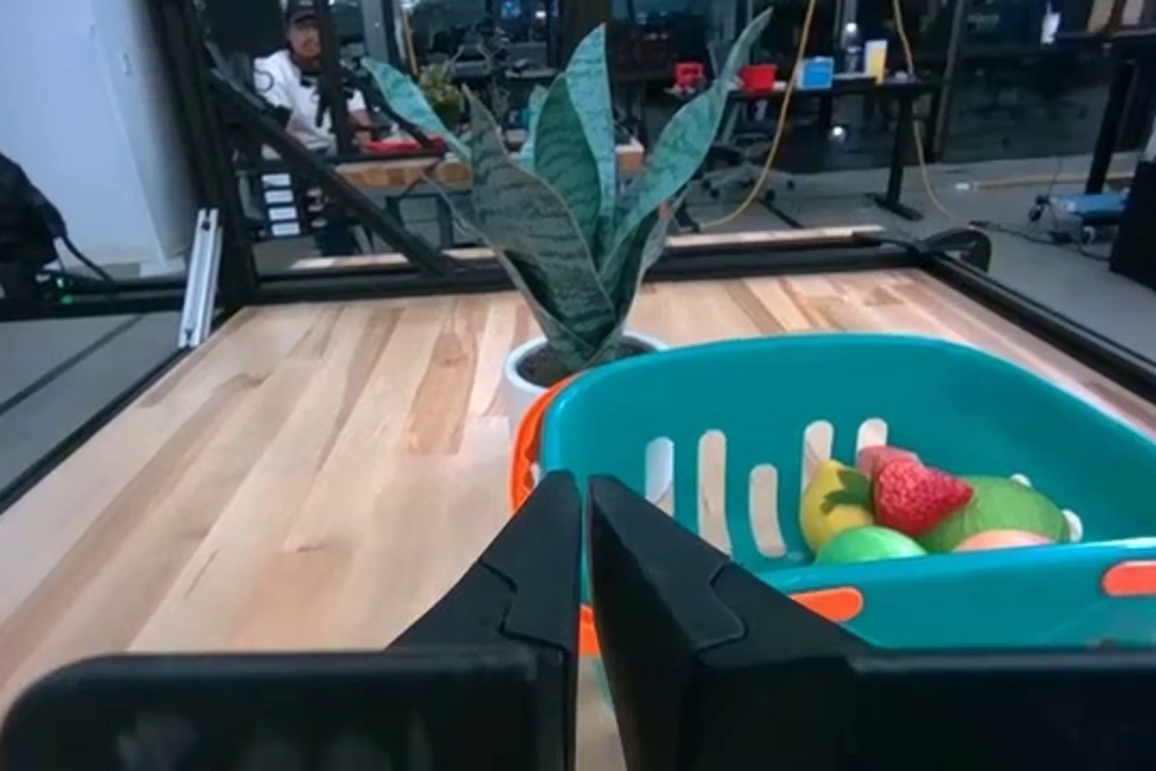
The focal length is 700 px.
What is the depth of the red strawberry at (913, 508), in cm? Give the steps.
Physical size ≈ 2.6 cm
Edge pixels: (904, 531), (930, 470)
Apparent size = sqrt((930 - 904)^2 + (531 - 470)^2) = 66 px
Distance from the camera = focal length * physical size / apparent size = 700 * 2.6 / 66 = 27.6 cm
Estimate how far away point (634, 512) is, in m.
0.088
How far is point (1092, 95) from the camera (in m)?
3.529
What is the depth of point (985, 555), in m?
0.196
